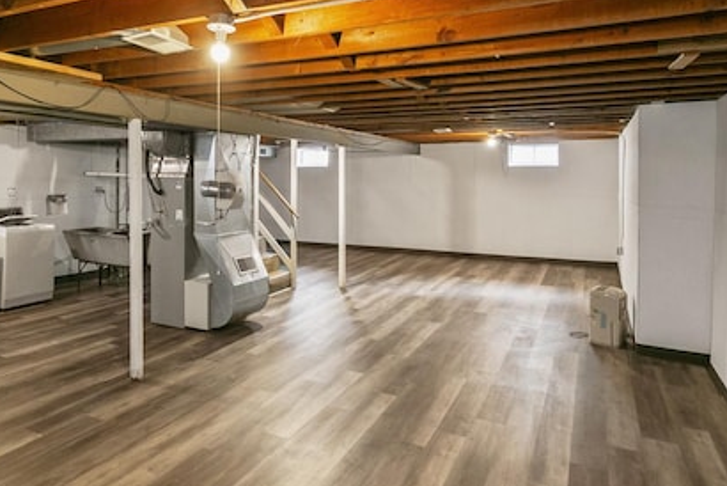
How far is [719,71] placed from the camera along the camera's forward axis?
347 cm

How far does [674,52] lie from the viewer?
9.45ft

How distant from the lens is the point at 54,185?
696cm

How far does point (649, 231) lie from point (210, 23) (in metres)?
4.11

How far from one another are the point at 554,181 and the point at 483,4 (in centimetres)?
815

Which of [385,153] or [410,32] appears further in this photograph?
[385,153]

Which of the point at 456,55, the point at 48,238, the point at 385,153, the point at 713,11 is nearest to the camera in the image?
the point at 713,11

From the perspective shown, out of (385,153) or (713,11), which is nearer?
(713,11)

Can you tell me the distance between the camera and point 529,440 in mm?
3267

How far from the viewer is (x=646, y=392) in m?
4.11

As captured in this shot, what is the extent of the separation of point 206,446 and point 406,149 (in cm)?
769

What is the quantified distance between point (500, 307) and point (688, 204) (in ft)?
7.65

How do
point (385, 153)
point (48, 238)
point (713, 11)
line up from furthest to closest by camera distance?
point (385, 153)
point (48, 238)
point (713, 11)

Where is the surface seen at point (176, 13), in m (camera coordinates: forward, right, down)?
(2.16, -0.79, -0.97)

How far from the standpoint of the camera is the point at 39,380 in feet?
12.1

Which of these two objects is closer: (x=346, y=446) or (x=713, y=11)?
(x=713, y=11)

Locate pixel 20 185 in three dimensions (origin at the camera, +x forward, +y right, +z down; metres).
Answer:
(6.52, -4.50, -0.75)

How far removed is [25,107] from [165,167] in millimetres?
2048

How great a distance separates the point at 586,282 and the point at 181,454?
6.66m

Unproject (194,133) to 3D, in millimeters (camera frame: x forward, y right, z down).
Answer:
(5042, -1651, -1061)

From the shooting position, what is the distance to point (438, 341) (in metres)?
5.14

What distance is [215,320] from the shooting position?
16.6 feet

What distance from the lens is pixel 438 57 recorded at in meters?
3.01
